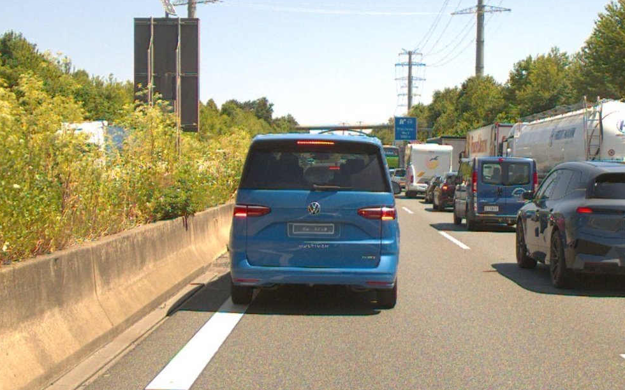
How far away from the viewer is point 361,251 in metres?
10.9

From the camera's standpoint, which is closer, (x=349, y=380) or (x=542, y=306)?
(x=349, y=380)

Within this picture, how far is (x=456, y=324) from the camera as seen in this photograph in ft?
34.1

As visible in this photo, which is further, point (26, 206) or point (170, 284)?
point (170, 284)

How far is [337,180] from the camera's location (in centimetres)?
1100

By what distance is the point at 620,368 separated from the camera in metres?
8.15

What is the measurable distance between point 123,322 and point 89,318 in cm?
87

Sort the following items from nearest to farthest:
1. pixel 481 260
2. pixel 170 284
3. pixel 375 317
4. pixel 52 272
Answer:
pixel 52 272
pixel 375 317
pixel 170 284
pixel 481 260

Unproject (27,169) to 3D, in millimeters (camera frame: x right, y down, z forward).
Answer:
(-2378, -200, 8727)

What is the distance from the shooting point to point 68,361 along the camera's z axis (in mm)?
8109

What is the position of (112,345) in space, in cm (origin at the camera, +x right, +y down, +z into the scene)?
(-179, 129, 937)

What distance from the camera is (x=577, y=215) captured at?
1324 centimetres

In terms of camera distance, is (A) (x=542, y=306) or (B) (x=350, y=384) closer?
(B) (x=350, y=384)

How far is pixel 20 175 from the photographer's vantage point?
8010mm

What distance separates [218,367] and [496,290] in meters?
6.23

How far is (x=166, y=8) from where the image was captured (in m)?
19.9

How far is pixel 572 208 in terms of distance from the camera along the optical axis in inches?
533

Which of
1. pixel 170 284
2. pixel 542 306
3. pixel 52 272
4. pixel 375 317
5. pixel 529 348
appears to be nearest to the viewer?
pixel 52 272

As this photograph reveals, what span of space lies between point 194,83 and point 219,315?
9.73 meters

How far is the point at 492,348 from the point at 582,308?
3064mm

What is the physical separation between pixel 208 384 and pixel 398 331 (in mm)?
3036

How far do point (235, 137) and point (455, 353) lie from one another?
19398 mm

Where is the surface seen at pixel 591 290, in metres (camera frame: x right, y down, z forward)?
(3.70, 1.20, 13.55)
